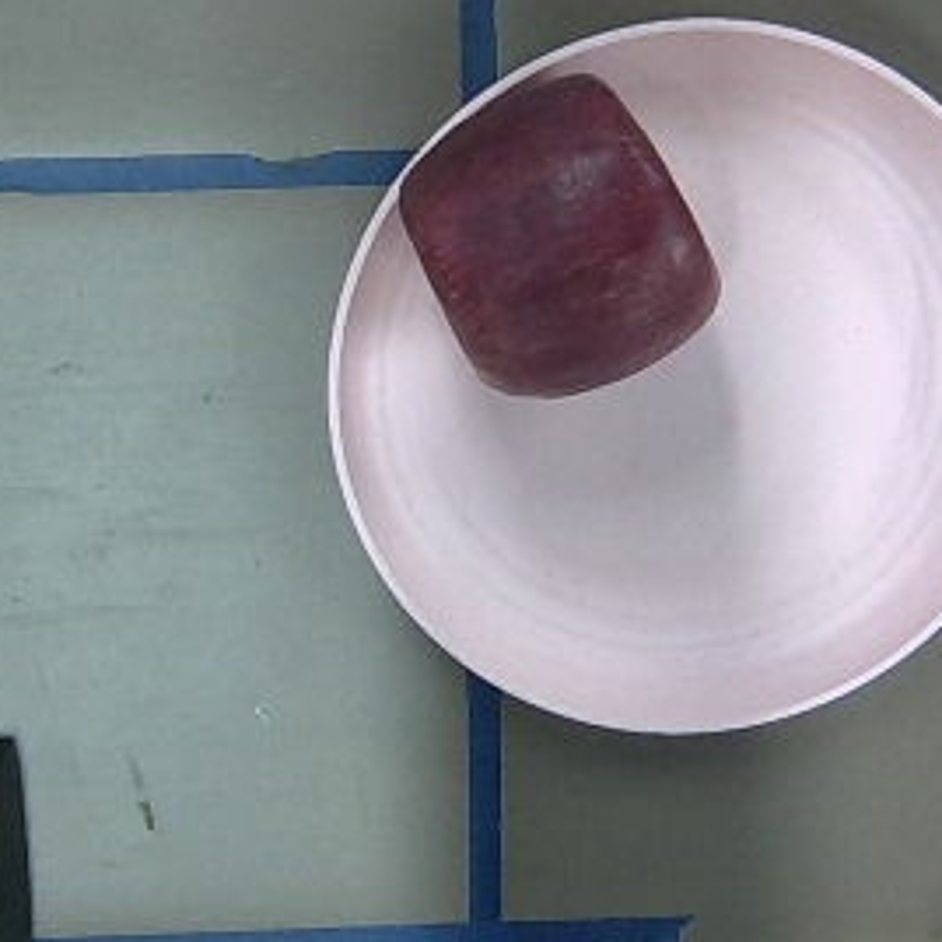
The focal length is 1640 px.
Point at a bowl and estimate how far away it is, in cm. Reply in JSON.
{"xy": [705, 541], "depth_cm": 47.2}
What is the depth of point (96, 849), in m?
0.494
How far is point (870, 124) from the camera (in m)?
0.433
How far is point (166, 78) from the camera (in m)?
0.445
